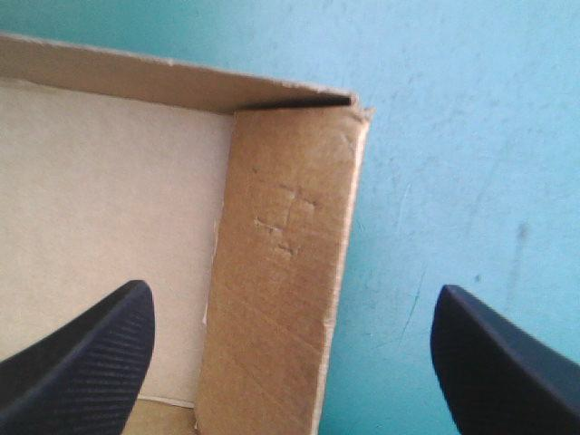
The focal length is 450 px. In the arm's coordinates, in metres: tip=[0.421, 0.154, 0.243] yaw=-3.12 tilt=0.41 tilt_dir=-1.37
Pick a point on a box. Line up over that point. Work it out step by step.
Box: pixel (186, 178)
Where the gripper would land: (301, 283)
Gap right in the picture ≈ -0.074 m
Gap up in the picture ≈ 0.047 m
Picture right, in the arm's axes = (cos(yaw), sin(yaw)) = (cos(-3.12), sin(-3.12)) = (-1.000, -0.022)
Picture up, in the arm's axes = (-sin(yaw), cos(yaw)) = (0.022, -1.000)
Move = gap right · picture right + gap up · picture up = -0.074 · (-1.000, -0.022) + 0.047 · (0.022, -1.000) = (0.075, -0.045) m
Target = tip + move = (0.421, 0.154) + (0.075, -0.045) = (0.496, 0.109) m
Length of the move = √(0.075² + (-0.045)²) = 0.087 m
Lined up to begin with (within 0.02 m)? 0.087 ≥ 0.02, so no
